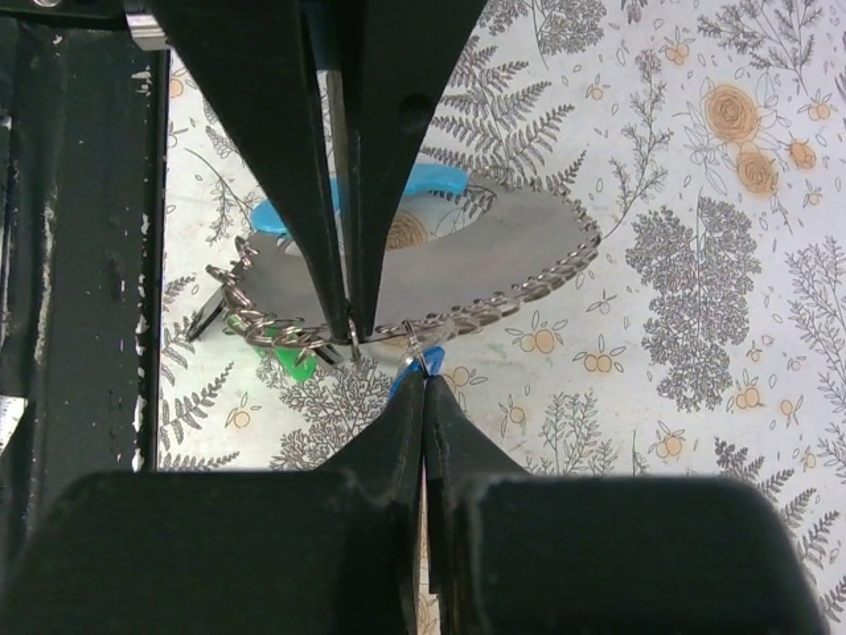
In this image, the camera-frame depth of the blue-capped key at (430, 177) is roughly 27.1 centimeters.
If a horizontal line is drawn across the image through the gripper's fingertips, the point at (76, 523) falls below it.
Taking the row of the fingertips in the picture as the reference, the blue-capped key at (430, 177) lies above it.
